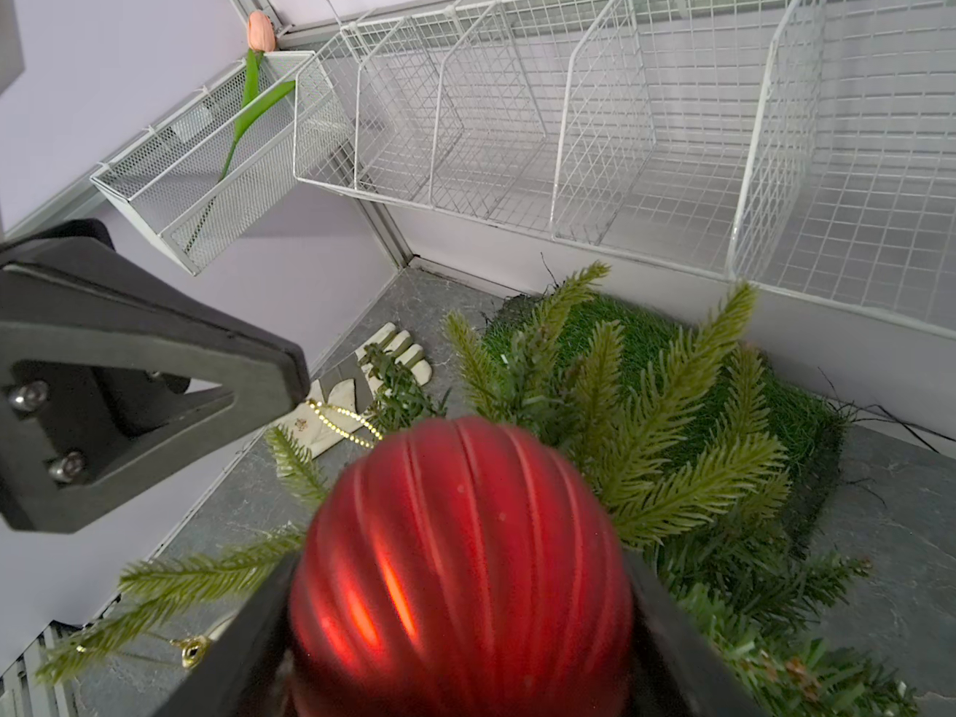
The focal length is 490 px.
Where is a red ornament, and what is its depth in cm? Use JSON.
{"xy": [460, 605], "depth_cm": 6.4}
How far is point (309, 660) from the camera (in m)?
0.066
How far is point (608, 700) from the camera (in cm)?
6.6
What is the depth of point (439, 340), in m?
0.735
